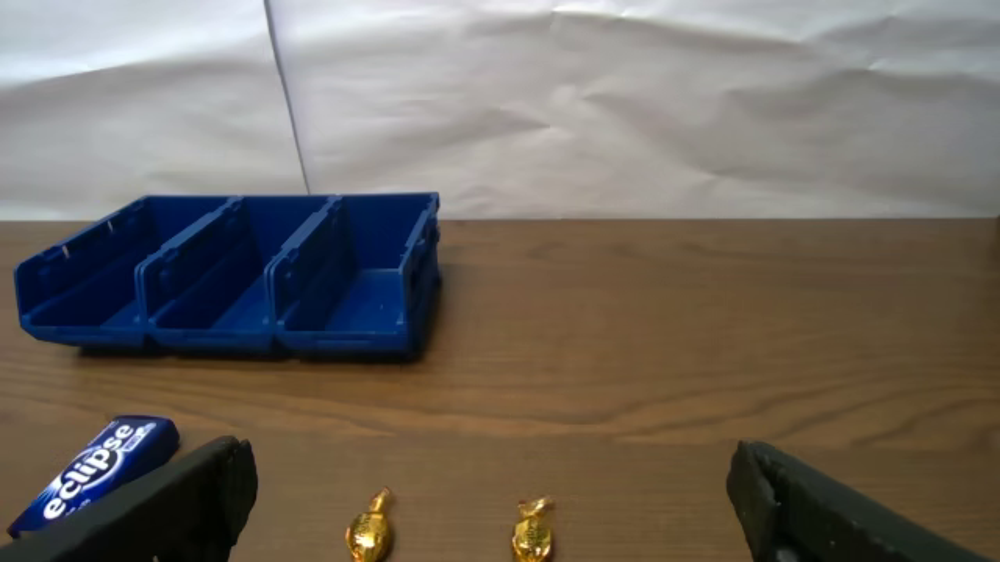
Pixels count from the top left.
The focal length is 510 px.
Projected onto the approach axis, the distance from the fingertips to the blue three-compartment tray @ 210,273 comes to 31.0 cm.
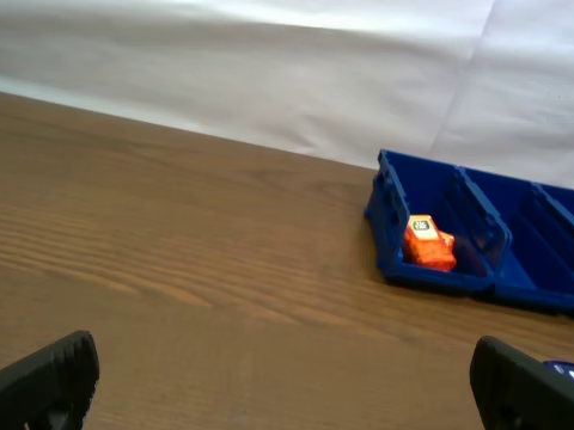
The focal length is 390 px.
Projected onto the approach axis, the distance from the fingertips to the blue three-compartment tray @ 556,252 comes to 30.1 cm.
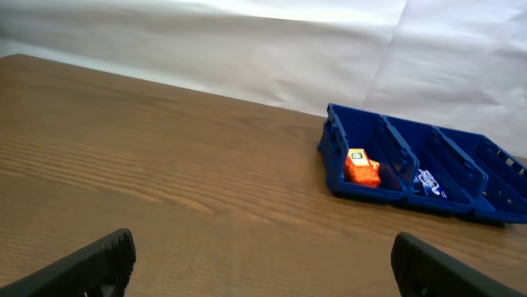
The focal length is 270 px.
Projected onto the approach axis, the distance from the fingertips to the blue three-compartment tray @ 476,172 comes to 26.3 cm.
